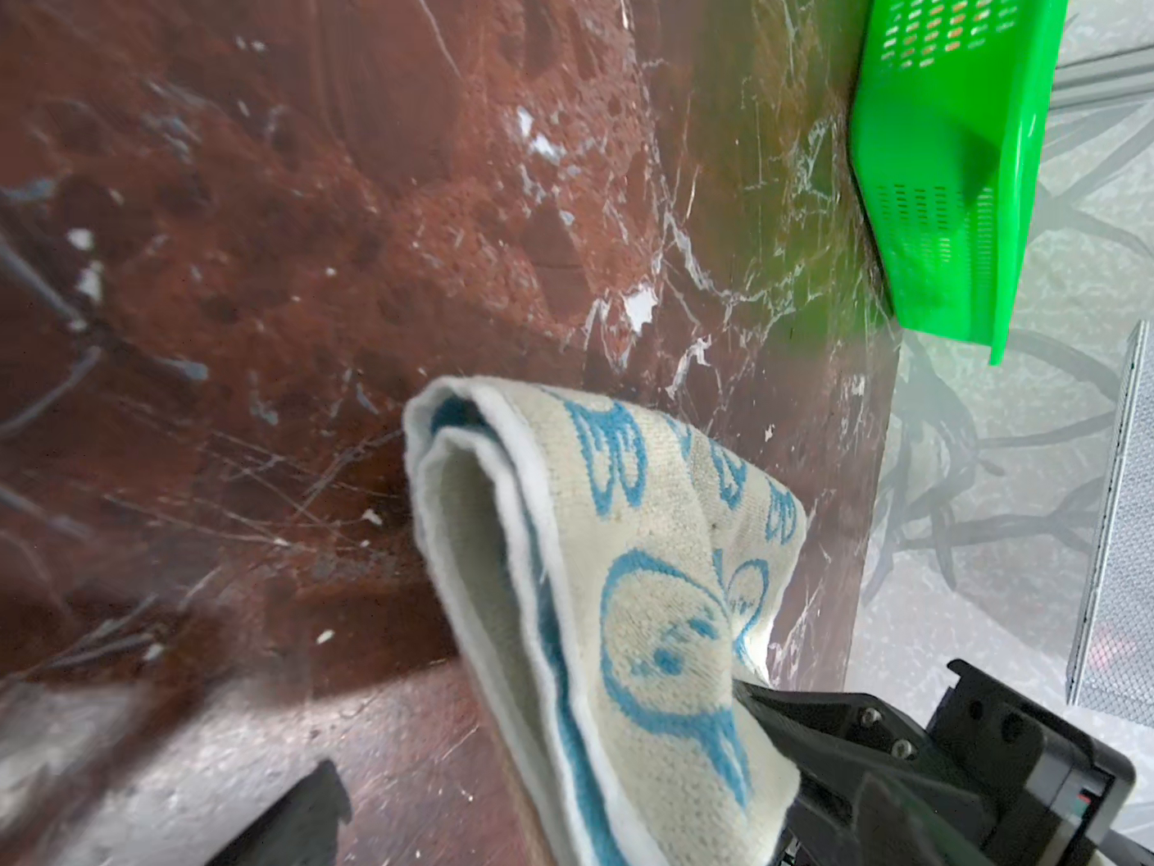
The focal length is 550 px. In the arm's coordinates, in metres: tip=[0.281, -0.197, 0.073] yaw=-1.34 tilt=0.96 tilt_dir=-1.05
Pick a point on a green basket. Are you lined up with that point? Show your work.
Green basket: pixel (960, 59)
Spot straight below the gripper: (590, 809)
Offset right in the image ≈ 0.333 m
Offset up in the image ≈ 0.216 m
Image right, in the arm's axes = (cos(yaw), sin(yaw)) = (cos(-1.34), sin(-1.34)) = (0.229, -0.973)
Image up, in the arm's axes = (-sin(yaw), cos(yaw)) = (0.973, 0.229)
Move = offset right * image right + offset up * image up = 0.333 * (0.229, -0.973) + 0.216 * (0.973, 0.229) = (0.286, -0.275) m
Goal = tip + move = (0.281, -0.197) + (0.286, -0.275) = (0.567, -0.472) m
Length of the move = sqrt(0.286^2 + (-0.275)^2) = 0.397 m
Lined up (within 0.02 m)? 0.397 >= 0.02, so no
